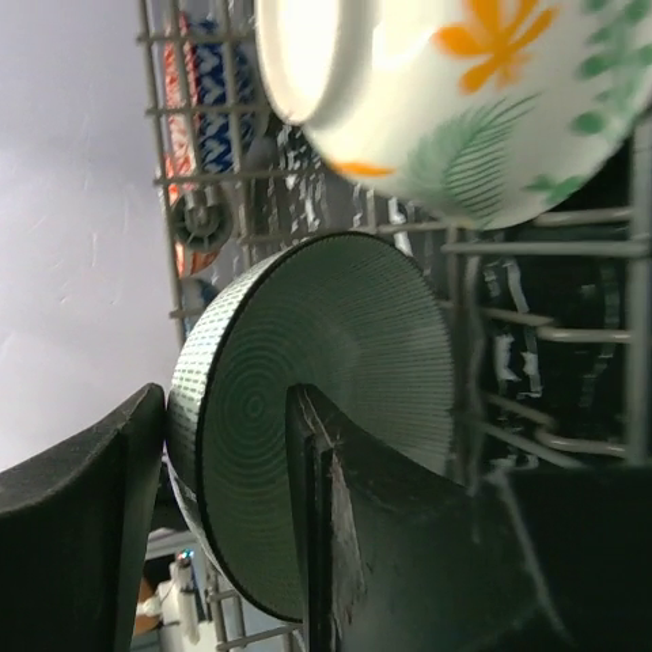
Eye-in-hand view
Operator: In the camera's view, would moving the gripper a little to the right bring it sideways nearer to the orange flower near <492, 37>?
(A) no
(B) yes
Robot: B
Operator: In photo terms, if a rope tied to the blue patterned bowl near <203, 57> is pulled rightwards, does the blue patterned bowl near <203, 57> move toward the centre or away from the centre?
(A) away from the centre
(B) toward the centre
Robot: B
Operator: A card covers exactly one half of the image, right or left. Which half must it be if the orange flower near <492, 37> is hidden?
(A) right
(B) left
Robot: A
